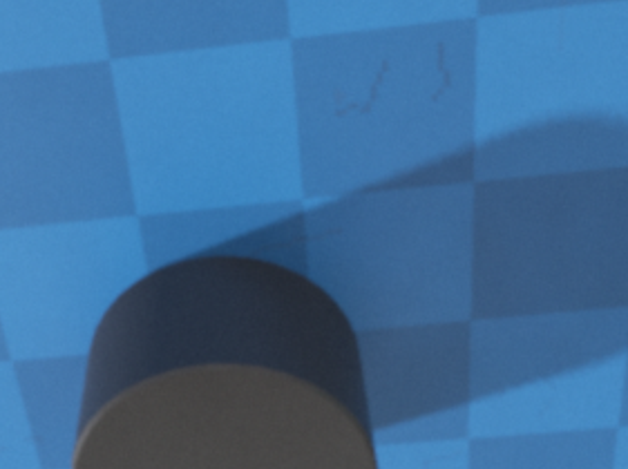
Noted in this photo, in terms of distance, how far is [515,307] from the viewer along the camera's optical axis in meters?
0.163

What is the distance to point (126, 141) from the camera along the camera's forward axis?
5.75 inches

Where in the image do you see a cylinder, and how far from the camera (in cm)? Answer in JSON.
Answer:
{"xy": [224, 427], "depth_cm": 13.9}

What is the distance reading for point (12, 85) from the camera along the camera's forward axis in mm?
141

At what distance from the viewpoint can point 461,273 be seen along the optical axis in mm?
160

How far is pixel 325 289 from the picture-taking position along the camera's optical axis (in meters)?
0.160

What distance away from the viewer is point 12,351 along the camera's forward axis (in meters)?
0.162

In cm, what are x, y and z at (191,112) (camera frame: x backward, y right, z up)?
(-14.5, -1.5, 1.5)

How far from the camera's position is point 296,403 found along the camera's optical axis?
0.451ft

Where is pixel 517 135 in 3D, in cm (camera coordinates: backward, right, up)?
(-15.0, 2.5, 1.2)

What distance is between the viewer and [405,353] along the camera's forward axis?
0.166 meters
